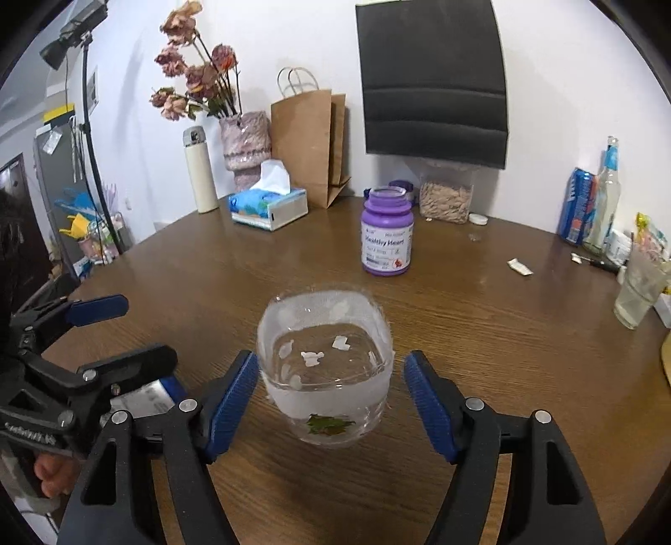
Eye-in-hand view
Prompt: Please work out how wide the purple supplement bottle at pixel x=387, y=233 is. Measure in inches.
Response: 2.4 inches

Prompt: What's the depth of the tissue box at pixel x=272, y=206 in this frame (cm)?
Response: 43.1 centimetres

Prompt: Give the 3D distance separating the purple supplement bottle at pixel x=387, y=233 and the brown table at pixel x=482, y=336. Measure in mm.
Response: 151 millimetres

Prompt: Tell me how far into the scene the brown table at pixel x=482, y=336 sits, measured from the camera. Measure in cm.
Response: 22.0 centimetres

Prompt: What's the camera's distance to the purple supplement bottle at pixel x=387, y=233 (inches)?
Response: 11.0 inches

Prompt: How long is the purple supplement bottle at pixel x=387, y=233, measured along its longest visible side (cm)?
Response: 10.8 centimetres

